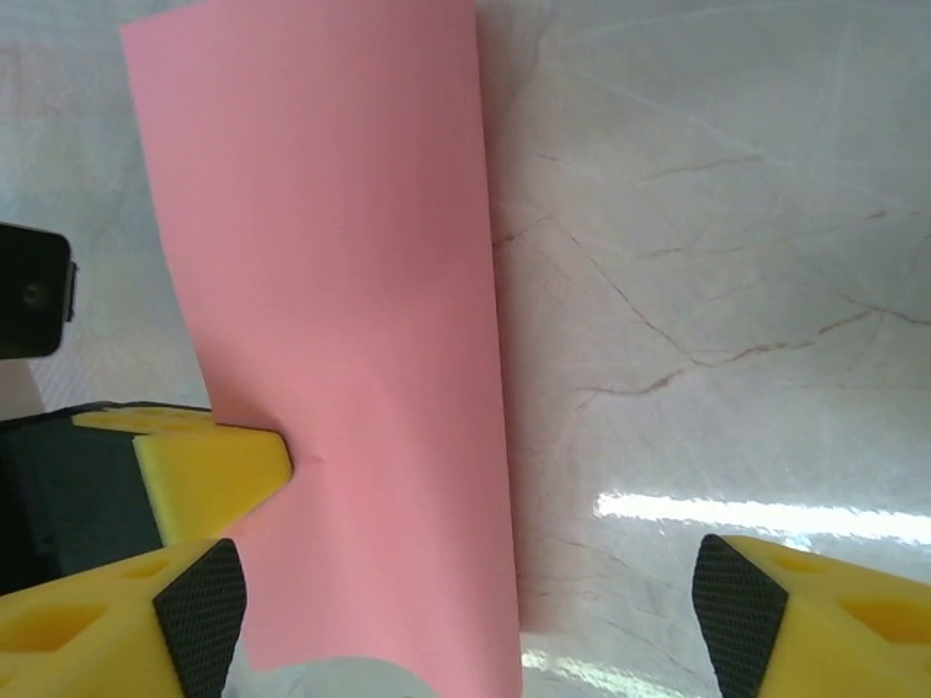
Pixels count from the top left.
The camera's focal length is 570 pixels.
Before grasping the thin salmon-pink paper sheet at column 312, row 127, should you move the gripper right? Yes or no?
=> no
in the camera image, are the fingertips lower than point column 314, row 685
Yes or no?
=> no
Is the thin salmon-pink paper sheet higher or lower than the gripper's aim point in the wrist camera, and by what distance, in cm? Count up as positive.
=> 6.0
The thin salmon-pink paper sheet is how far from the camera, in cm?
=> 14.4
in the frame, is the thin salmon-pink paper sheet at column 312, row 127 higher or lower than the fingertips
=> higher
